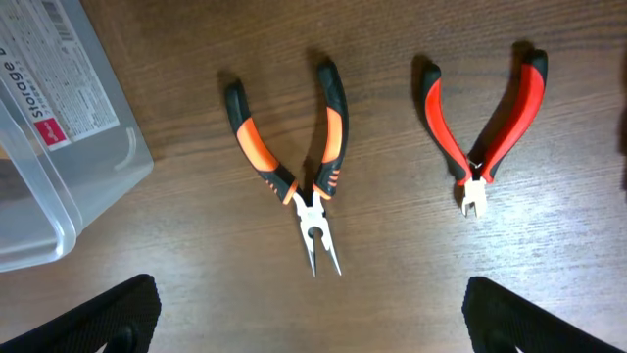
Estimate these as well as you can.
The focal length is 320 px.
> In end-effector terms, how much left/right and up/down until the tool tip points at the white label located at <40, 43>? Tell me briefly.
Adjust 144 mm left and 65 mm up.
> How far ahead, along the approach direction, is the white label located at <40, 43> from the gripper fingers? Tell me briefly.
About 109 mm.
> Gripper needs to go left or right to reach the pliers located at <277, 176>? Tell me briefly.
It's left for the pliers located at <277, 176>.
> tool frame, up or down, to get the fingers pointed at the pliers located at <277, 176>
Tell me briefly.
Move down.
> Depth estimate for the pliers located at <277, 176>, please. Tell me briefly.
Roughly 223 mm from the viewpoint.
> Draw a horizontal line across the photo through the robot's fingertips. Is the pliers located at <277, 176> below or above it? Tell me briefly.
In the photo, the pliers located at <277, 176> is above the robot's fingertips.
